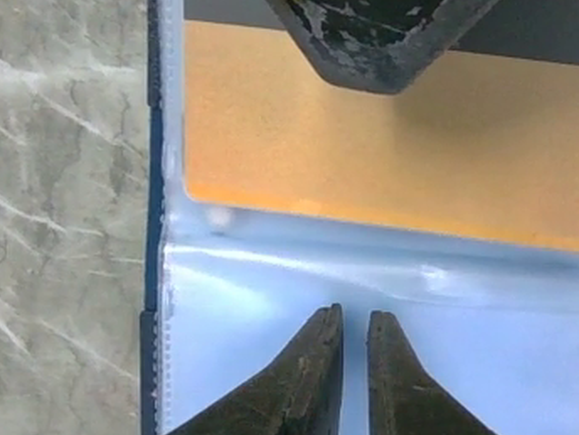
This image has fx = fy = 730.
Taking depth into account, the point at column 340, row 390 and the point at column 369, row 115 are 5 cm apart.
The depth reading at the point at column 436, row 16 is 7 cm.
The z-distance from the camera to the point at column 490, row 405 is 15 cm.
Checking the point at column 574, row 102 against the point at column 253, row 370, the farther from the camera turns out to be the point at column 253, row 370.
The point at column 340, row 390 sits 14 cm from the camera.
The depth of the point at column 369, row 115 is 13 cm.
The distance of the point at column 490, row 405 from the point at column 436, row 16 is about 11 cm.
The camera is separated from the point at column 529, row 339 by 15 cm.
